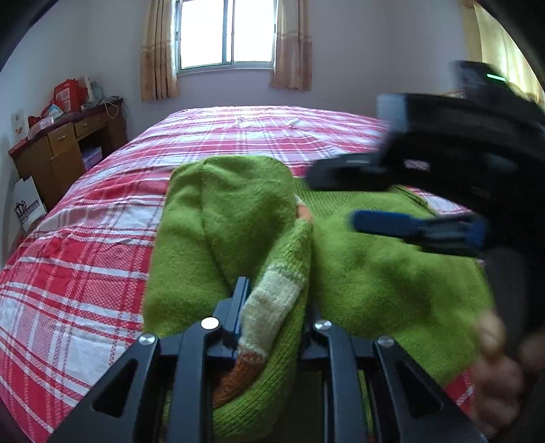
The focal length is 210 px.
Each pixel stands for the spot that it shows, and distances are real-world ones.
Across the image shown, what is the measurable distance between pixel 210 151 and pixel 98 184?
0.215m

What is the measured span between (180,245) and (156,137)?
50.8 cm

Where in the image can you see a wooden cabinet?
(68,153)

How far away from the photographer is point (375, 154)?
0.073 metres

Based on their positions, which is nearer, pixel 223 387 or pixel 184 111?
pixel 223 387

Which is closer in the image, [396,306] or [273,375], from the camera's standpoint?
[273,375]

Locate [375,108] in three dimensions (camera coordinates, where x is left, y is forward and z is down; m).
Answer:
(-1.162, 1.714, -1.308)

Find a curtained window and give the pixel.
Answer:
(226, 32)

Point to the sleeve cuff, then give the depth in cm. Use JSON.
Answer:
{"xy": [268, 306], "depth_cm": 8.2}

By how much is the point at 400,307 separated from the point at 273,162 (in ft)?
0.484

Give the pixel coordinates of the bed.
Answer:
[84, 255]

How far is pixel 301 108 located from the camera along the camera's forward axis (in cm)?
102.5

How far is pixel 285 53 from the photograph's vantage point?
4.315ft

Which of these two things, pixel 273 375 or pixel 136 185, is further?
pixel 136 185

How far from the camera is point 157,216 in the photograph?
208mm

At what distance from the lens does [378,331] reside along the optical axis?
102 millimetres

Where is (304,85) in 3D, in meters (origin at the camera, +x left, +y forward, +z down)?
(-0.347, 1.523, -1.315)

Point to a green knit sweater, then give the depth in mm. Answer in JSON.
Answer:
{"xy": [374, 272], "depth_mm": 129}

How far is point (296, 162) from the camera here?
13.31 inches

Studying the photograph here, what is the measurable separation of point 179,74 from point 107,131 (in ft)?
2.715

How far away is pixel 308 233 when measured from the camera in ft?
0.389

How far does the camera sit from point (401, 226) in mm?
118
